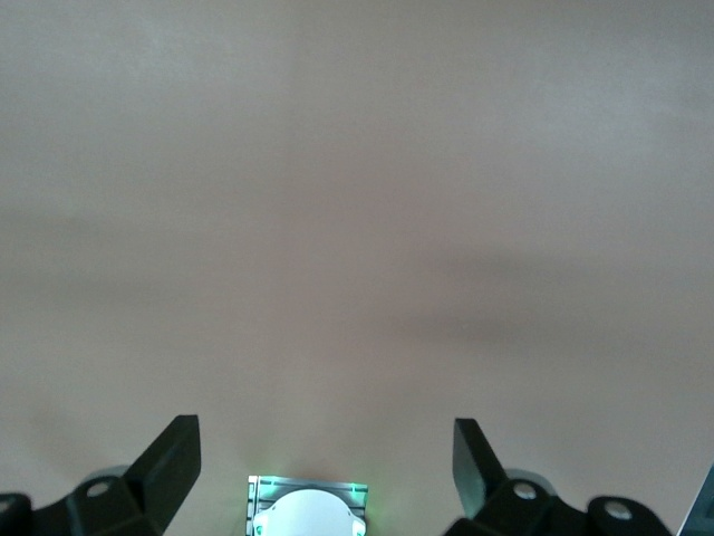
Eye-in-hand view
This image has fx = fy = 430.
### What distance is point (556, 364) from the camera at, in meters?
0.657

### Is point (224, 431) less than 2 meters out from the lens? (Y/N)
Y

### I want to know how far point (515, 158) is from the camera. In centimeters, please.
56.3

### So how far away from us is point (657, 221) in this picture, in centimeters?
59.5

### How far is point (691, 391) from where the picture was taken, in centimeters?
68.1

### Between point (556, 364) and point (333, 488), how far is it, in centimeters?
41.2

